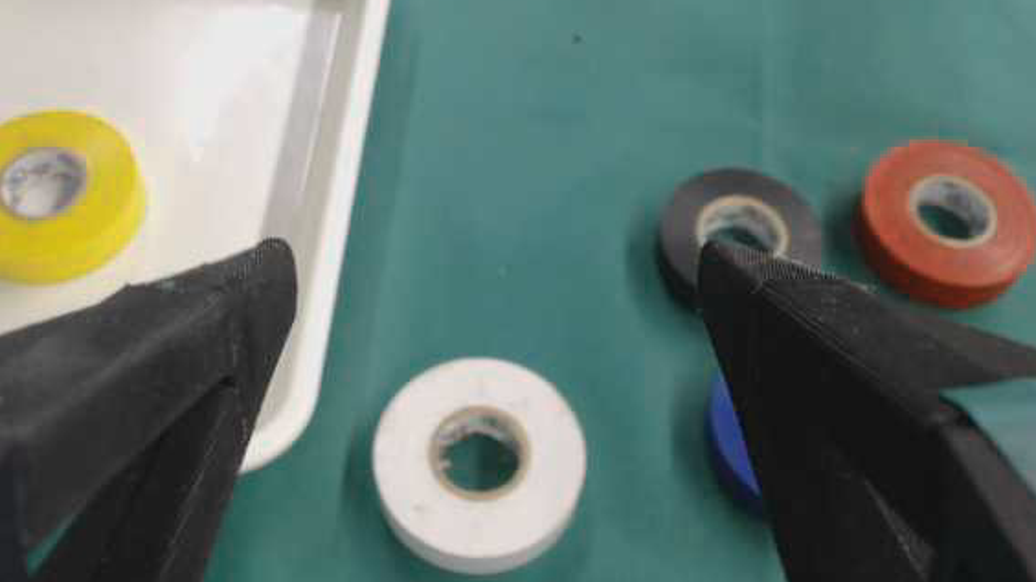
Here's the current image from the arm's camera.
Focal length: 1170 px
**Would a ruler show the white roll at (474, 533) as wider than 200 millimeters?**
No.

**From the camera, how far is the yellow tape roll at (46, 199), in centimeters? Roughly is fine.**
48 centimeters.

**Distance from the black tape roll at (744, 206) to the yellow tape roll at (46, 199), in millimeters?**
287 millimeters.

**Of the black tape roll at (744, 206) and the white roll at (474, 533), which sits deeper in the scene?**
The black tape roll.

